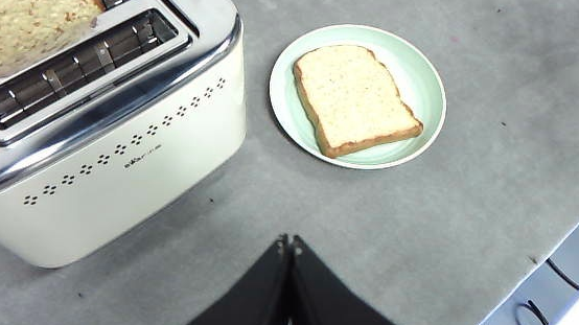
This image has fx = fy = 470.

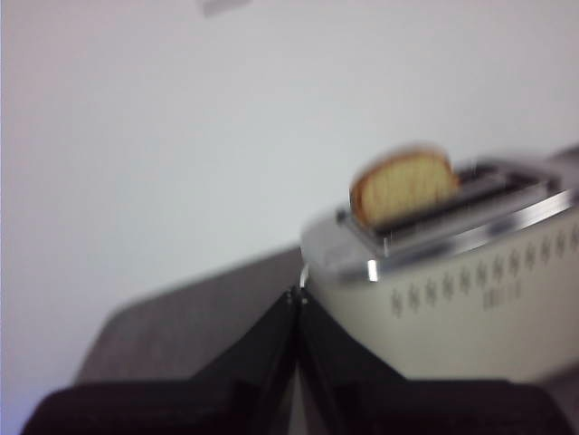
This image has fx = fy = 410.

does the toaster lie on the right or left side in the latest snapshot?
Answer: right
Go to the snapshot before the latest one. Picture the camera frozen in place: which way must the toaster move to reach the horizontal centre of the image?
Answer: right
